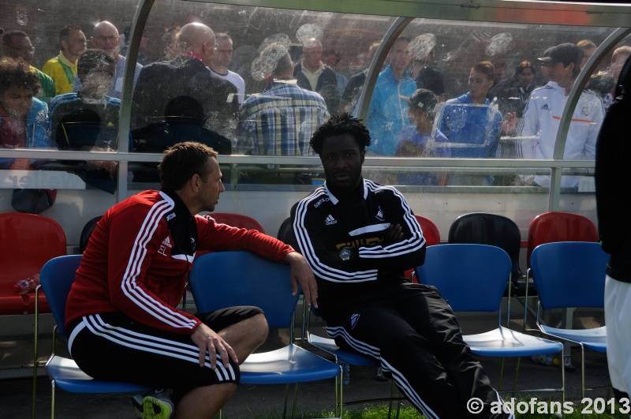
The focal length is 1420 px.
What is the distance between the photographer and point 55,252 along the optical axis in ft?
31.8

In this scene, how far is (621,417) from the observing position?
28.5ft

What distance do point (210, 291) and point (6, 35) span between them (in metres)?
2.92

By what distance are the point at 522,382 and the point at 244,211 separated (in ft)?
8.45

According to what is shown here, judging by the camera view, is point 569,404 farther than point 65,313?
Yes

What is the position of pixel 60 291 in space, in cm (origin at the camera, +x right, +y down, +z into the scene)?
(-126, 40, 700)

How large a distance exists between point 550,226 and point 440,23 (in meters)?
1.98

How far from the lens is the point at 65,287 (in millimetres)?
7059

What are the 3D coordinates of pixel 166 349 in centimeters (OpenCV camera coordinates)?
(-66, 62, 626)

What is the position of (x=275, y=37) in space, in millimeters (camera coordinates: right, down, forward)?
(-304, -1312, 10828)

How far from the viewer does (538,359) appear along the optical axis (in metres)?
11.3

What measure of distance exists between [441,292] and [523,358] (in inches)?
113

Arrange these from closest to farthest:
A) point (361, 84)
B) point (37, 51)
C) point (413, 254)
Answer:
point (413, 254) < point (37, 51) < point (361, 84)

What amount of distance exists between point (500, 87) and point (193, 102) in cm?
294

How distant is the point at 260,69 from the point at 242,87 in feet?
0.65

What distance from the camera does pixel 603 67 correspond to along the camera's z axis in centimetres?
1251

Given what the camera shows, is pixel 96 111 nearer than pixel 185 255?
No

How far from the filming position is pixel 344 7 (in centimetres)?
1028

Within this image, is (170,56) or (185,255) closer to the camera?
(185,255)

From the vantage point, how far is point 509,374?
35.0 ft

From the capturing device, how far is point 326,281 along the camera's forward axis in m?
7.75

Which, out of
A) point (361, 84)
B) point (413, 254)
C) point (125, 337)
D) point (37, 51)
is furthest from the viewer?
point (361, 84)

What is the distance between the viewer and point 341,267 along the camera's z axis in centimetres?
777
